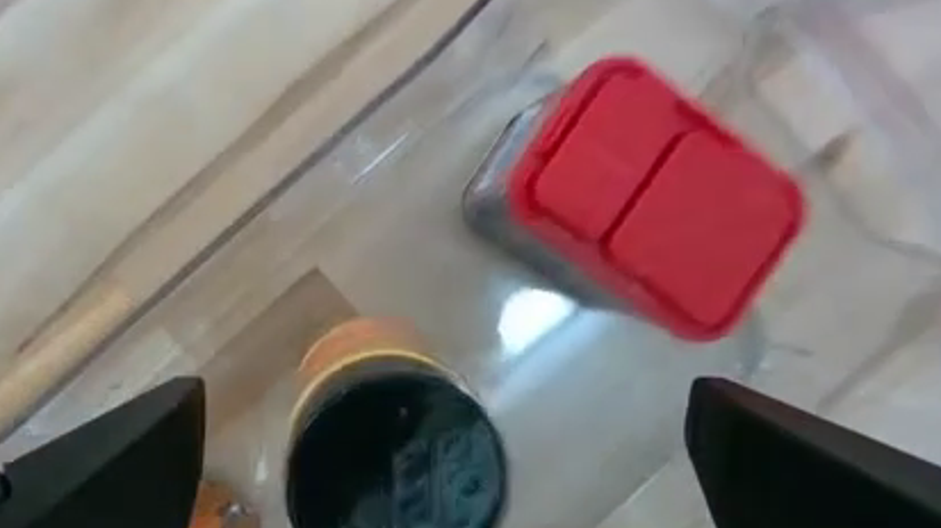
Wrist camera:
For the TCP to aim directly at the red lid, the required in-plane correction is 51 mm to the right and 16 mm up.
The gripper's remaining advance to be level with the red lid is 74 mm.
